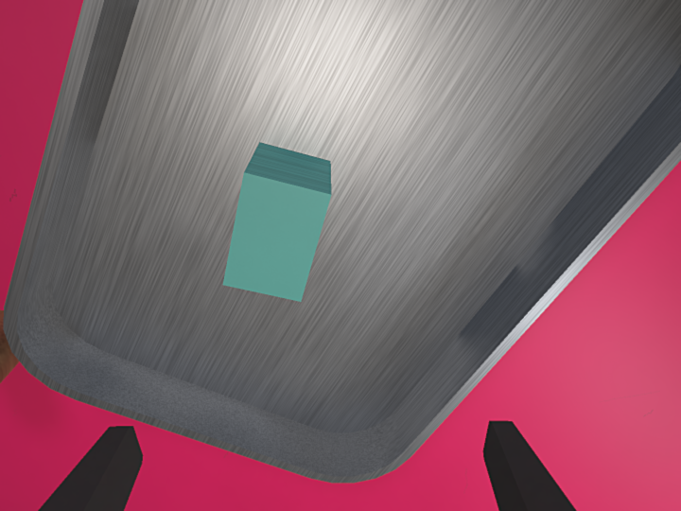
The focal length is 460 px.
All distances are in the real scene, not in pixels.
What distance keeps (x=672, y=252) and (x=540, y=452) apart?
0.153 m

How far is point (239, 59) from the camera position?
0.182 meters

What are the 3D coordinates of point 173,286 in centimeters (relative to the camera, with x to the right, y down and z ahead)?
(-8.4, 1.5, 23.1)

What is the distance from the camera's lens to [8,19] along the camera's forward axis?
0.176 metres

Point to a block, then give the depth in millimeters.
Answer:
(278, 221), 170 millimeters

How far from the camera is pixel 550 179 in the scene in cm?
20.9

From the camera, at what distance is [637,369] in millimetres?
269

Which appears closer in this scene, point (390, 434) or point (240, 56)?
point (240, 56)

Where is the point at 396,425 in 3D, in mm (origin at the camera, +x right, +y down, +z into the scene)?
(33, 99, 267)

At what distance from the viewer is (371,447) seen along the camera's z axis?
0.885 feet

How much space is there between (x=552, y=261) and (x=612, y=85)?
7.7cm

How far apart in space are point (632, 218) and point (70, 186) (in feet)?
0.843

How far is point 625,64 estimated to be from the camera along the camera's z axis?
18.7cm

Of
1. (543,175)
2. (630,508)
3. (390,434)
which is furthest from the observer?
(630,508)

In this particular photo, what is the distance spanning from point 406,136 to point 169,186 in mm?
108

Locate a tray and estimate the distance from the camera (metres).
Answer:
[413, 232], 0.220 metres

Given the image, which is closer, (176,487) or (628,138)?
(628,138)

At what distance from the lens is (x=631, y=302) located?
24.6 centimetres

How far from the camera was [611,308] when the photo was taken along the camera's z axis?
0.813ft
